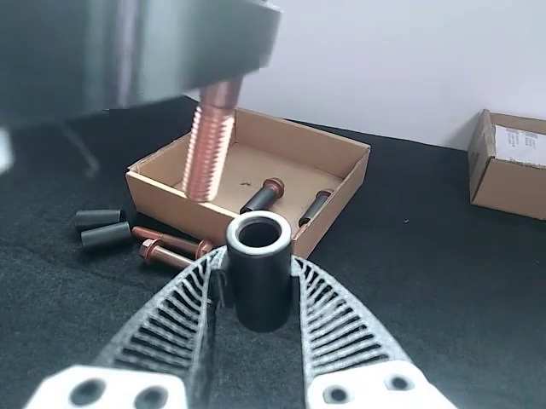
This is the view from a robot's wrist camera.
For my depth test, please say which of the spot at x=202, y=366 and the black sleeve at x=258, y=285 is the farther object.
the black sleeve at x=258, y=285
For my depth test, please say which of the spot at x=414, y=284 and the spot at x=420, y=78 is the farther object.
the spot at x=420, y=78
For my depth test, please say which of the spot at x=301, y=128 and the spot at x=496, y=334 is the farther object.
the spot at x=301, y=128
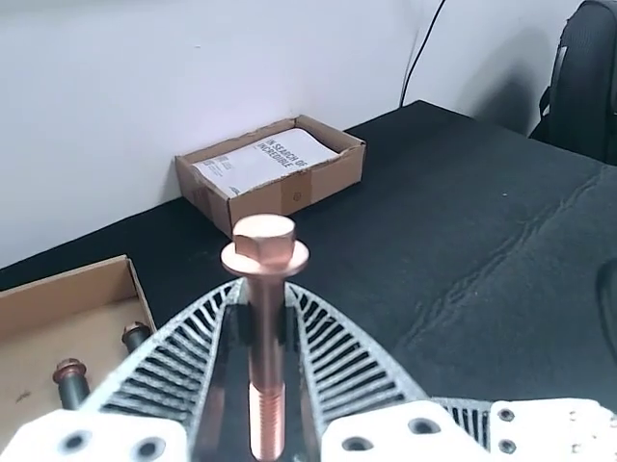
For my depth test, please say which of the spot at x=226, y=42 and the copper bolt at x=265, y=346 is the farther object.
the spot at x=226, y=42
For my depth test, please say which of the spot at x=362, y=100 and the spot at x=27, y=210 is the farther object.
the spot at x=362, y=100
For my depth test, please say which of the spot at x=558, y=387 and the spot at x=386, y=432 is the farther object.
the spot at x=558, y=387
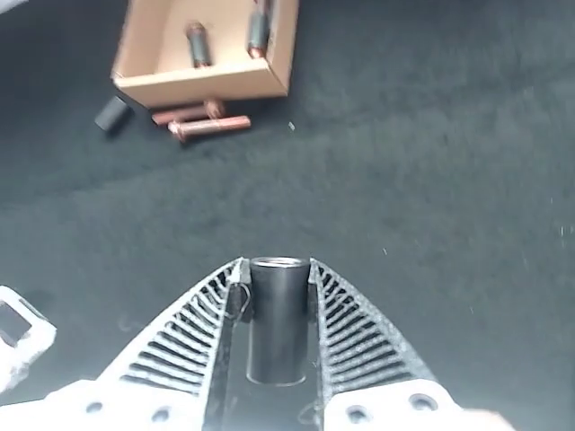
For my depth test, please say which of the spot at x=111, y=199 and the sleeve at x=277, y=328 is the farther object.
the spot at x=111, y=199
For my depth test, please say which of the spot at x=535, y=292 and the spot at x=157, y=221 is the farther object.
the spot at x=157, y=221
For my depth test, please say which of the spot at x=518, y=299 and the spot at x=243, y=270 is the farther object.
the spot at x=518, y=299
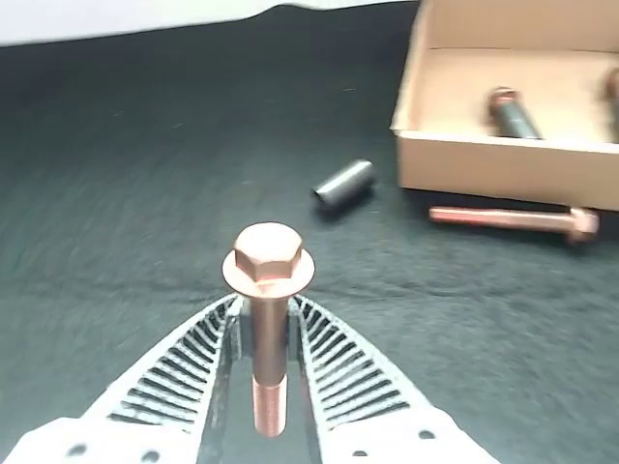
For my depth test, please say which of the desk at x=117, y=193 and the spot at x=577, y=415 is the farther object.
the desk at x=117, y=193
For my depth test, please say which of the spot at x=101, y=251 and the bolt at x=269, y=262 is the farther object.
the spot at x=101, y=251
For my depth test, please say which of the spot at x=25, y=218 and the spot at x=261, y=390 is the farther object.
the spot at x=25, y=218
